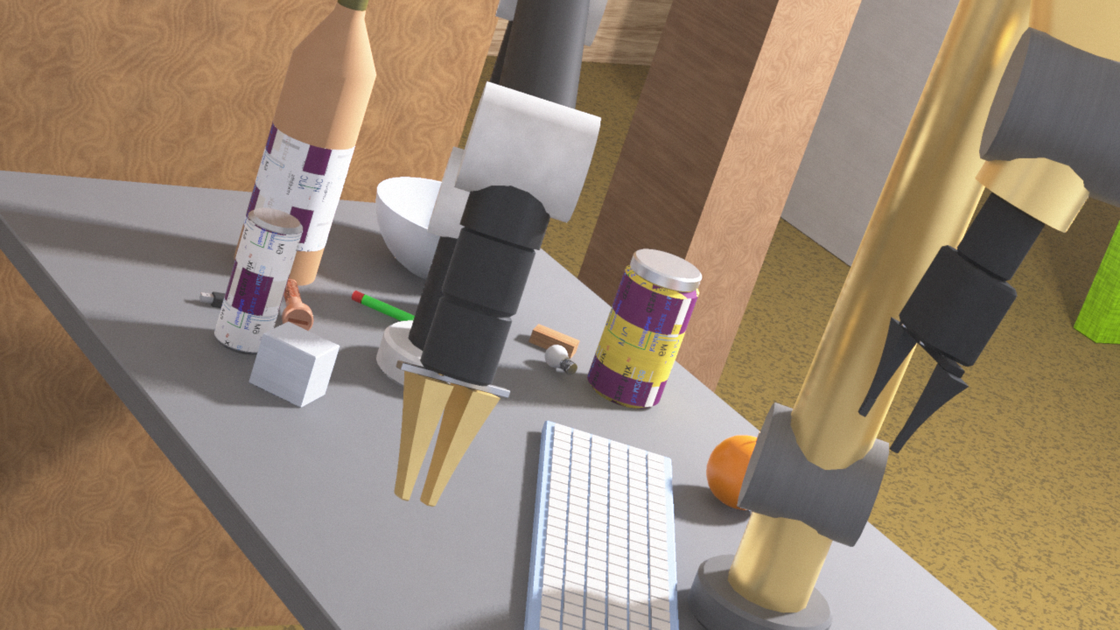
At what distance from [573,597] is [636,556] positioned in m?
0.125

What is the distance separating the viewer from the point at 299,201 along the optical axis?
2.313 meters

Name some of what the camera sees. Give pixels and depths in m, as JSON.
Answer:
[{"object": "bulb", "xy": [560, 360], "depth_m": 2.357}, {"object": "bottle", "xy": [317, 130], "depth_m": 2.286}]

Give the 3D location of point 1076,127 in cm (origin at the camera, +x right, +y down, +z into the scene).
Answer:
(34.3, -12.5, 149.8)

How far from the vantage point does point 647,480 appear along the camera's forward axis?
84.43 inches

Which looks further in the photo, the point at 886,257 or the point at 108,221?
the point at 108,221

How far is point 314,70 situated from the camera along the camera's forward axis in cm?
226.7

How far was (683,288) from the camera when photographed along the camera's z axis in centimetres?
229.3

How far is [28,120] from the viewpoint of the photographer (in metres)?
2.542

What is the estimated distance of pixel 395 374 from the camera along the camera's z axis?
2.200 meters

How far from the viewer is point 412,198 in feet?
8.431

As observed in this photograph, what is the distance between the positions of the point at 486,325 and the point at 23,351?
1.092 meters

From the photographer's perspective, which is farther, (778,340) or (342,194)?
(778,340)

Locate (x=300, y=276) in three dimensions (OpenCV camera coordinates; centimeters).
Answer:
(-27.0, -4.0, 235.4)

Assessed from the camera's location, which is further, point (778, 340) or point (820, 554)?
point (778, 340)

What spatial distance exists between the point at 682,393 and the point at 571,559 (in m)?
0.519

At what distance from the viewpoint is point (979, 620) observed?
212.7 centimetres

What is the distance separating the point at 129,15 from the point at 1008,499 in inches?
95.33
